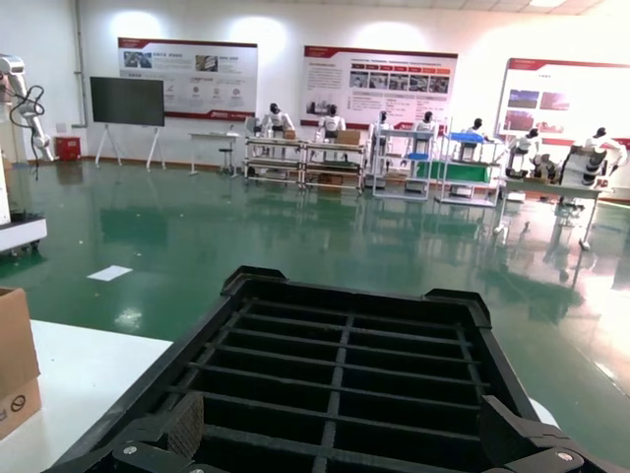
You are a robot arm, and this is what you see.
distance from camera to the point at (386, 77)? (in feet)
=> 19.5 ft
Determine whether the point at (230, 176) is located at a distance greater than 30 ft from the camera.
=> No
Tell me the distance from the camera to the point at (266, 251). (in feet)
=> 10.7 ft
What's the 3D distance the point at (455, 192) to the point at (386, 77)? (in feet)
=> 6.8 ft
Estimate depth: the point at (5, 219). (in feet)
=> 8.8 ft
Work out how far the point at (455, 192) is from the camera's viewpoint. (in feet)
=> 18.7 ft
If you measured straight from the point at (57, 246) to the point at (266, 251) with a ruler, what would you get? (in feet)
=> 5.4 ft
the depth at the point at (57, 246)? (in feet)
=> 10.0 ft
